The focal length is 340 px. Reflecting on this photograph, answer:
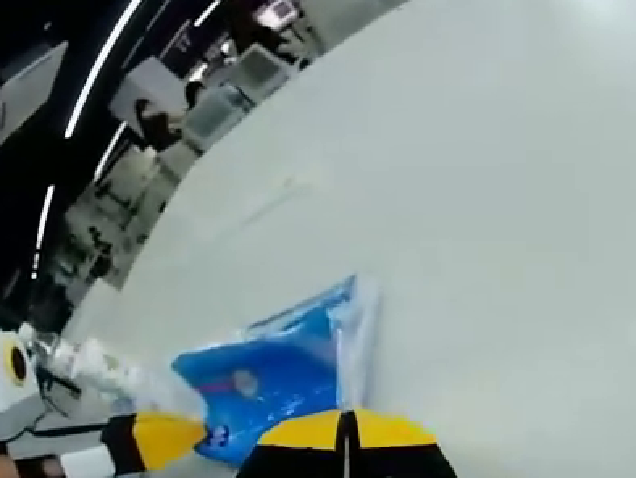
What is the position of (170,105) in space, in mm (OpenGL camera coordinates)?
(-1975, 1782, -4005)

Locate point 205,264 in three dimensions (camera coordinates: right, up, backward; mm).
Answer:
(-143, -30, -417)

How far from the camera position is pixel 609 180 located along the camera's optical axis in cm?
11.8

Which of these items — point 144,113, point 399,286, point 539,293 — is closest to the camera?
point 539,293

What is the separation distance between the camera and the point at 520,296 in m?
0.125

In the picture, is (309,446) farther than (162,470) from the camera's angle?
No

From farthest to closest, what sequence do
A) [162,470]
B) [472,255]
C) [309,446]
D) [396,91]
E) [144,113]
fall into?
[144,113] → [396,91] → [162,470] → [472,255] → [309,446]

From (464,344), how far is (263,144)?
51.6 centimetres

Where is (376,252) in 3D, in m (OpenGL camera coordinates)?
(0.036, -0.008, -0.208)

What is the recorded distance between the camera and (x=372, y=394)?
15.0cm

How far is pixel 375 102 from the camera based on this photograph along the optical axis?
0.355 m

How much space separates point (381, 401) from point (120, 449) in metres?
0.149

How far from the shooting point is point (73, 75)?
10.437 feet

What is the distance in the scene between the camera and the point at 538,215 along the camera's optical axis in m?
0.140

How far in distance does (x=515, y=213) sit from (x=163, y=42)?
5.439 meters

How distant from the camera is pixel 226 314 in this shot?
0.976 ft

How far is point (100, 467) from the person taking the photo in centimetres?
12.6

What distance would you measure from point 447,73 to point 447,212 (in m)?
0.185

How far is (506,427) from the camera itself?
0.097 m

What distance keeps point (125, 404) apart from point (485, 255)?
42.8 cm

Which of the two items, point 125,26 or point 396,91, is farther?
point 125,26

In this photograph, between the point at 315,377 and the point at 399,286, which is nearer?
the point at 315,377

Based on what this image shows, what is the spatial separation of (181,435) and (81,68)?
16.129 ft
